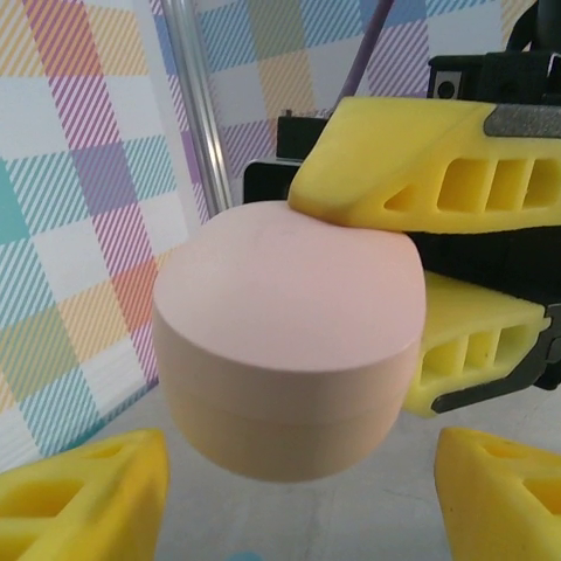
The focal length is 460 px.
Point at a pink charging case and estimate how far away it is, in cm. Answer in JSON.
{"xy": [286, 339], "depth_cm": 5.7}
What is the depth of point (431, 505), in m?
0.40
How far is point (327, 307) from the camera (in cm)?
6.2
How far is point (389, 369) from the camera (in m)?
0.06
